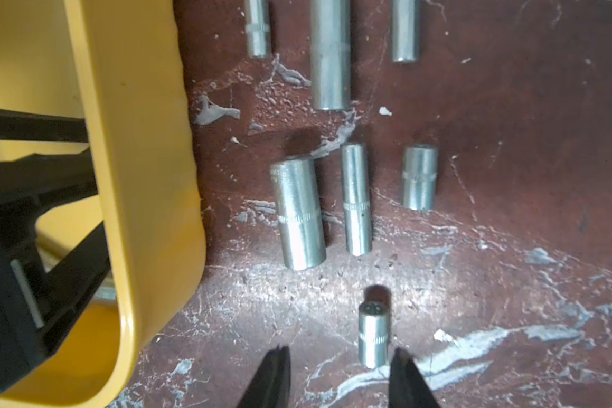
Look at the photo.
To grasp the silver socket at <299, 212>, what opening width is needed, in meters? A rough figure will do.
around 0.02 meters
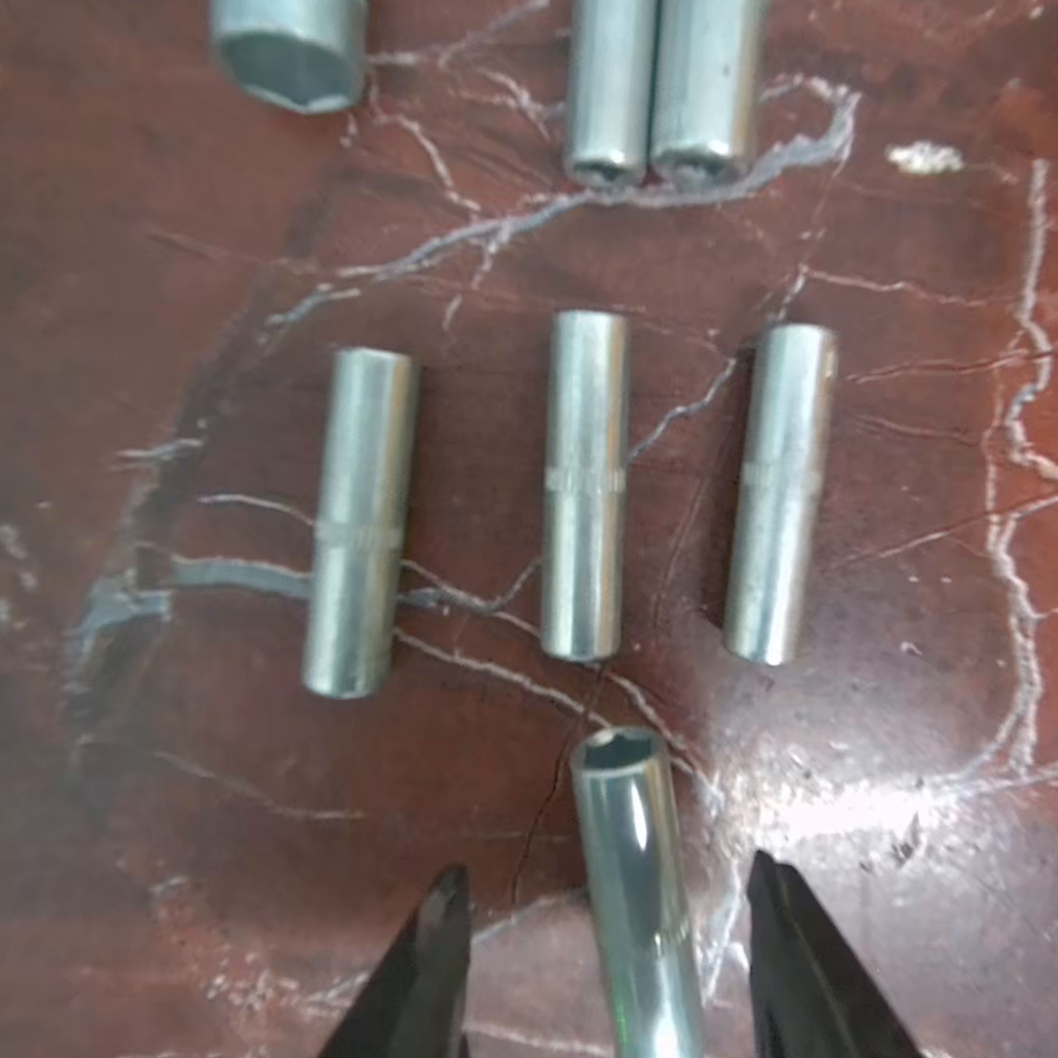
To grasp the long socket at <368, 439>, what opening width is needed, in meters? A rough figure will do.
around 0.01 meters
